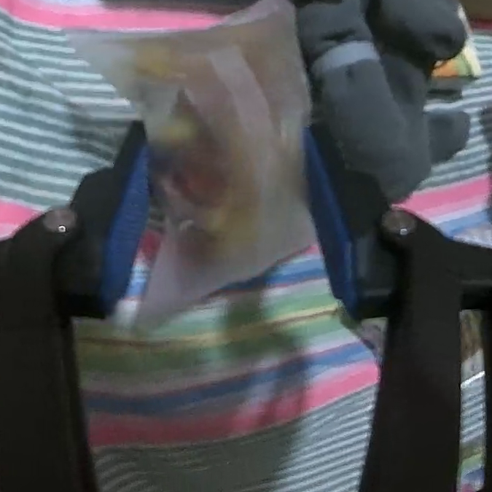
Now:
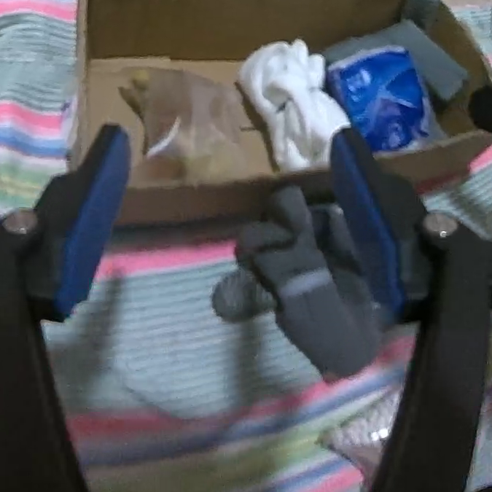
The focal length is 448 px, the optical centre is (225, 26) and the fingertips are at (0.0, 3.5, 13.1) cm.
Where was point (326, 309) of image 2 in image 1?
[374, 94]
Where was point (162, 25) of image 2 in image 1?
out of view
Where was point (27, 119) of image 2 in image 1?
out of view
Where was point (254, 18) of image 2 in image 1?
out of view
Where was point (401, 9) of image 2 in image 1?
out of view
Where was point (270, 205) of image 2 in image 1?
out of view
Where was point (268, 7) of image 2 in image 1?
out of view
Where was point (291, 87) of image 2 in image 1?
out of view
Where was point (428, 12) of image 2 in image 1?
out of view
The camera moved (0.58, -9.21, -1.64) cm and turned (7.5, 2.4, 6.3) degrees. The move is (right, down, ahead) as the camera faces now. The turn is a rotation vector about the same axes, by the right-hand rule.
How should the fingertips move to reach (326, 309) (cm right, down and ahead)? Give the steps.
Same point in image 1: (374, 94)
Lens distortion: too large to triangulate
Depth ≈ 17.4 cm
Right of the camera ≈ 4.7 cm
Down from the camera ≈ 13.2 cm
From the fingertips = (right, down, depth) - fingertips = (4.7, 13.2, 17.4) - (0.0, 3.5, 13.1) = (4.7, 9.7, 4.3) cm
Would the fingertips close on that exact spot? no
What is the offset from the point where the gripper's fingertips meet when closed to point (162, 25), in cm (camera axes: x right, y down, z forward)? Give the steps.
Same point in image 1: out of view, so can't triangulate
Depth ≈ 26.7 cm
Right of the camera = (x - centre x) × depth / focal length = (162 - 225) × 26.7 / 448 = -3.8 cm
Down from the camera = (y - centre y) × depth / focal length = (25 - 26) × 26.7 / 448 = -0.1 cm
From the fingertips = (right, down, depth) - fingertips = (-3.8, -0.1, 26.7) - (0.0, 3.5, 13.1) = (-3.8, -3.6, 13.6) cm
Would the fingertips close on that exact spot? no
